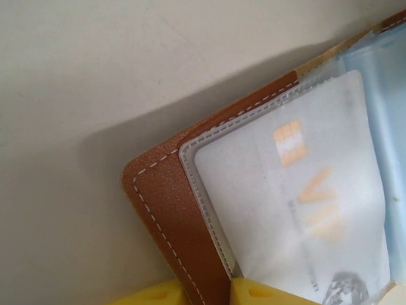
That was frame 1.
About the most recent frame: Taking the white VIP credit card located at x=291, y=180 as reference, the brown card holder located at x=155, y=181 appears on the left side in the photo.
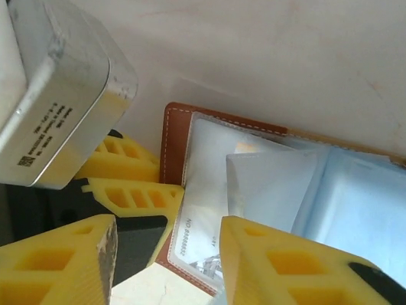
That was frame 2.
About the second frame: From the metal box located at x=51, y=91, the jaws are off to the right as seen in the photo.
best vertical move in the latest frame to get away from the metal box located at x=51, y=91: down
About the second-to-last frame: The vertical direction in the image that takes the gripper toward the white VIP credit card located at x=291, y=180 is up.
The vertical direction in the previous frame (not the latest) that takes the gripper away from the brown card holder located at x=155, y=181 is down.
